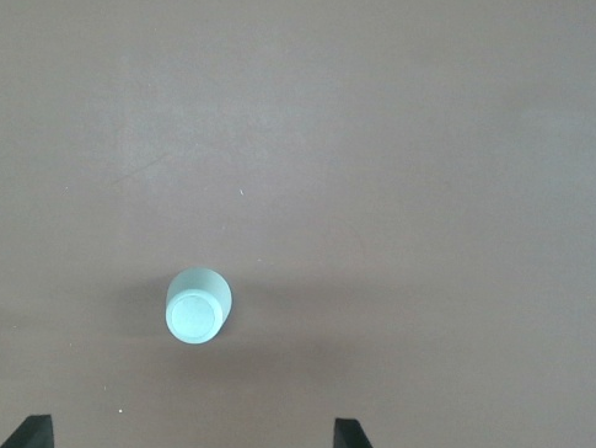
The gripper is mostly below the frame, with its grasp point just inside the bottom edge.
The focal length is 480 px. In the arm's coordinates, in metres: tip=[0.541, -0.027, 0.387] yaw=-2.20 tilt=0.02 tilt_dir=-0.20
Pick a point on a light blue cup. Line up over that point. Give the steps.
Light blue cup: pixel (198, 292)
Where the gripper would land: (220, 276)
Offset right in the picture ≈ -0.021 m
Offset up in the picture ≈ -0.005 m
Picture right, in the arm's axes = (cos(yaw), sin(yaw)) = (cos(-2.20), sin(-2.20)) = (-0.589, -0.808)
Picture up, in the arm's axes = (-sin(yaw), cos(yaw)) = (0.808, -0.589)
Move = offset right × picture right + offset up × picture up = -0.021 × (-0.589, -0.808) + (-0.005) × (0.808, -0.589) = (0.008, 0.020) m
Goal = tip + move = (0.541, -0.027) + (0.008, 0.020) = (0.549, -0.007) m
Distance to move = √(0.008² + 0.020²) = 0.022 m
Lined up before moving (within 0.02 m)? 0.022 ≥ 0.02, so no
